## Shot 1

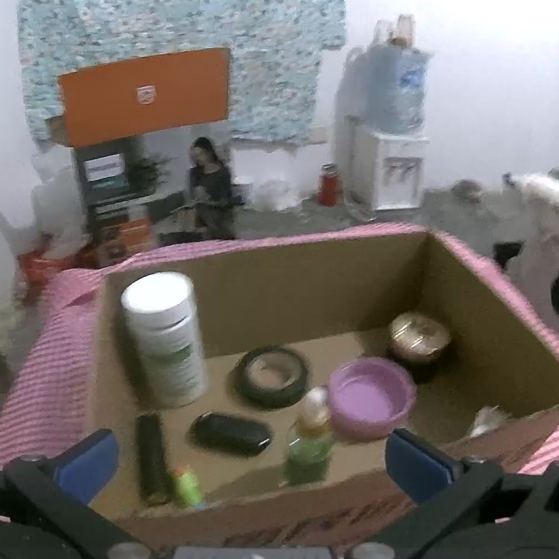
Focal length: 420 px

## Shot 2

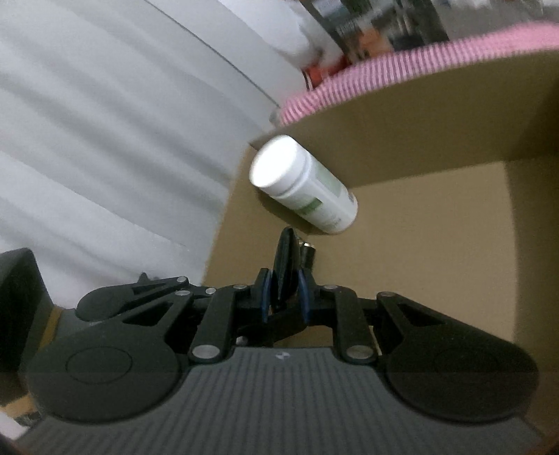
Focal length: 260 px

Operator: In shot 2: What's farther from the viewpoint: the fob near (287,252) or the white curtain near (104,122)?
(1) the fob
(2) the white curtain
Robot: 2
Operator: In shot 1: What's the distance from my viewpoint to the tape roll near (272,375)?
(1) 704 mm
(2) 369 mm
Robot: 2
